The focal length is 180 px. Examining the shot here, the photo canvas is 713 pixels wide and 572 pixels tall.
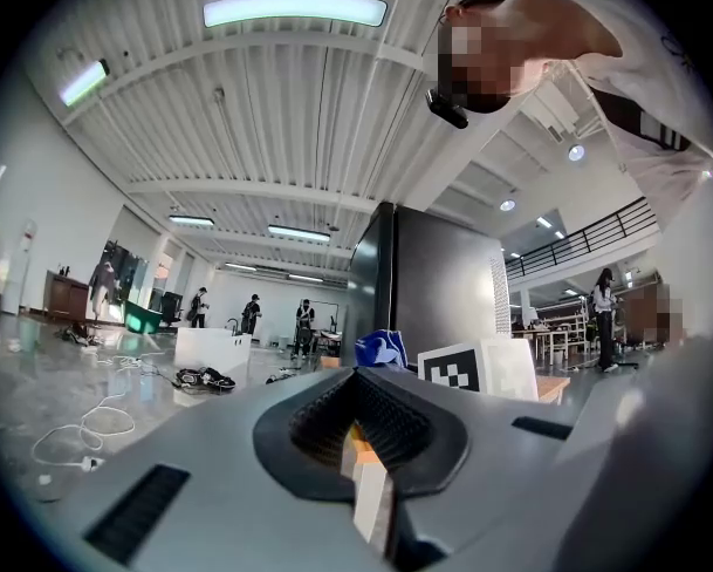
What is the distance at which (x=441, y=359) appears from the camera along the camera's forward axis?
15.0 cm

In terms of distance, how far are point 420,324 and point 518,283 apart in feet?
22.484

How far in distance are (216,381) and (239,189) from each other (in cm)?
280.5

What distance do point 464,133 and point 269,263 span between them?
5.455m

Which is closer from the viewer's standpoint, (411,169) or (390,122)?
(390,122)

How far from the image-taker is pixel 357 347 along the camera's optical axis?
0.896 feet

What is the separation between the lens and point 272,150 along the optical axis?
1817mm

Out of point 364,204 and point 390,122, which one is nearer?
point 390,122

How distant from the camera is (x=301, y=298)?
5329 mm

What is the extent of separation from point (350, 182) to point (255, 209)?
204.7 centimetres

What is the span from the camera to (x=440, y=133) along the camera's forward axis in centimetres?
144.5

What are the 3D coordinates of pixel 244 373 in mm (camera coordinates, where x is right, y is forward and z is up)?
(-1947, 2597, -1531)

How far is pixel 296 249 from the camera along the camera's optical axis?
4380 mm

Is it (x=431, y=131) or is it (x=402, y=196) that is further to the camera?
(x=402, y=196)

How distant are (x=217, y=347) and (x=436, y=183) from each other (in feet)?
12.513

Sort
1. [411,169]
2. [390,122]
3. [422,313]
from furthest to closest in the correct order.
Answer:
[411,169] > [390,122] > [422,313]

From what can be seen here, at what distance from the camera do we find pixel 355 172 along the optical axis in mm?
2185

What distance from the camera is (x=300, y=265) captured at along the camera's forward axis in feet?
17.229

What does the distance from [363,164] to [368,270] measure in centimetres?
224.8

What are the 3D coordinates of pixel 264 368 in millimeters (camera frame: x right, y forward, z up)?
(-1838, 3115, -1659)

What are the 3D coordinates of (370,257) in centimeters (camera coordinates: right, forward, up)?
(3.3, 41.1, 6.8)

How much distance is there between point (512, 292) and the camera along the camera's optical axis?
4953mm

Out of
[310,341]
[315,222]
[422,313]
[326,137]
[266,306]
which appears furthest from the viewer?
[266,306]
